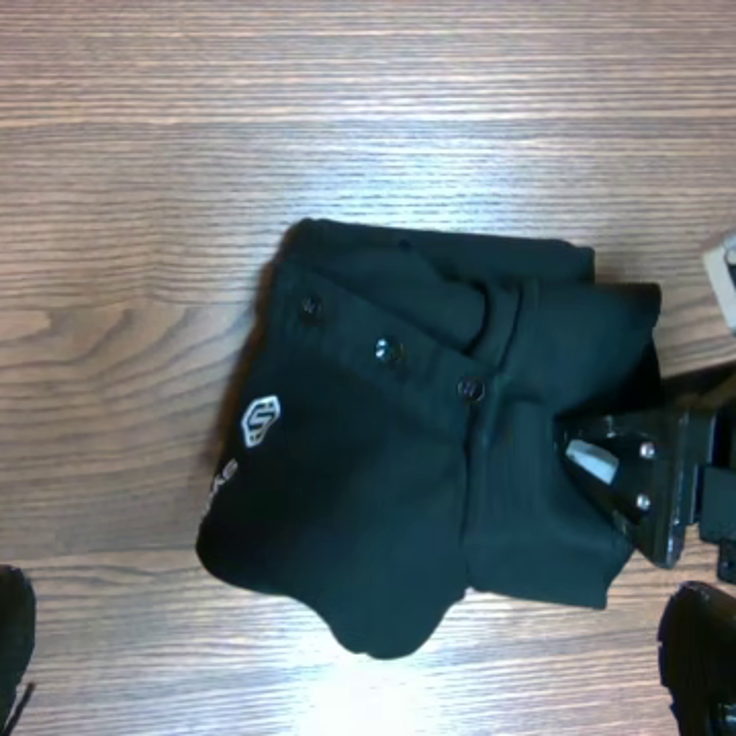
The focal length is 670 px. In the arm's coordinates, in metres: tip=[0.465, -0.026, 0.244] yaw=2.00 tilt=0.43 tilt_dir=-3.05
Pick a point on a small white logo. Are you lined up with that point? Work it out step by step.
Small white logo: pixel (260, 418)
Going straight down, the gripper lands at: (281, 423)
Gap right in the picture: about -0.009 m
Gap up in the picture: about 0.001 m
Picture right, in the arm's axes = (cos(yaw), sin(yaw)) = (cos(2.00), sin(2.00)) = (-0.416, 0.909)
Picture up, in the arm's axes = (-sin(yaw), cos(yaw)) = (-0.909, -0.416)
Move = gap right * picture right + gap up * picture up = -0.009 * (-0.416, 0.909) + 0.001 * (-0.909, -0.416) = (0.003, -0.009) m
Target = tip + move = (0.465, -0.026) + (0.003, -0.009) = (0.468, -0.035) m
Length of the move = sqrt(0.003^2 + (-0.009)^2) = 0.009 m
Lined up (within 0.02 m)? 0.009 < 0.02, so yes
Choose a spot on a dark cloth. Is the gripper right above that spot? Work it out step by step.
Dark cloth: pixel (442, 338)
Going straight down, the gripper lands at: (281, 423)
Gap right in the picture: about 0.068 m
Gap up in the picture: about 0.037 m
Picture right, in the arm's axes = (cos(yaw), sin(yaw)) = (cos(2.00), sin(2.00)) = (-0.416, 0.909)
Picture up, in the arm's axes = (-sin(yaw), cos(yaw)) = (-0.909, -0.416)
Move = gap right * picture right + gap up * picture up = 0.068 * (-0.416, 0.909) + 0.037 * (-0.909, -0.416) = (-0.062, 0.046) m
Target = tip + move = (0.465, -0.026) + (-0.062, 0.046) = (0.403, 0.020) m
Length of the move = sqrt((-0.062)^2 + 0.046^2) = 0.077 m
Lined up (within 0.02 m)? 0.077 >= 0.02, so no
